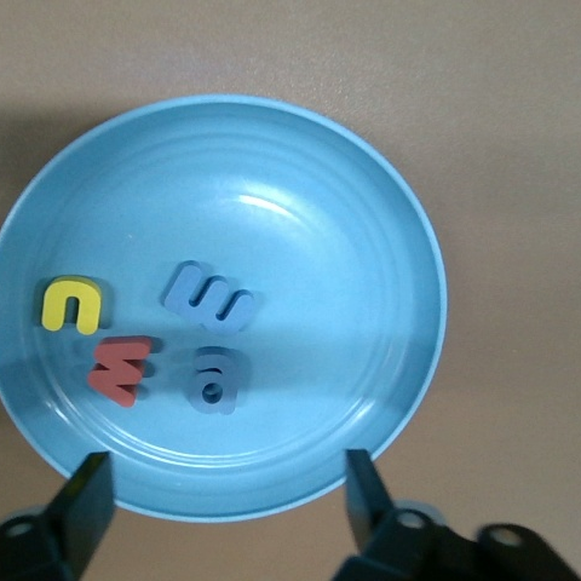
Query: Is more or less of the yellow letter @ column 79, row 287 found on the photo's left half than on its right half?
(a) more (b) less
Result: a
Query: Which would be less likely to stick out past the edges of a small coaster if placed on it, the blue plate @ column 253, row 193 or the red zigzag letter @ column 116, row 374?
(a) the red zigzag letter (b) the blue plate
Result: a
